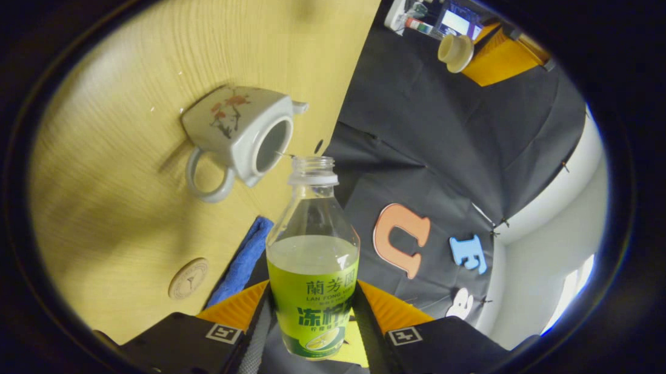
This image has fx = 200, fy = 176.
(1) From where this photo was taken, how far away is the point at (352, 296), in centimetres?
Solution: About 11.3 centimetres from the camera.
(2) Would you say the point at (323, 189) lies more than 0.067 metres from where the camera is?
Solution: yes
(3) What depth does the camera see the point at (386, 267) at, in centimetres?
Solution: About 67.9 centimetres.
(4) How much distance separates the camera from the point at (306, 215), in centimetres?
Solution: Looks like 11.0 centimetres.
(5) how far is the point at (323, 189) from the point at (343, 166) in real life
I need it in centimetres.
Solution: It comes to 77.2 centimetres.
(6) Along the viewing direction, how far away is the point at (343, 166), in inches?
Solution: Somewhere near 34.6 inches.
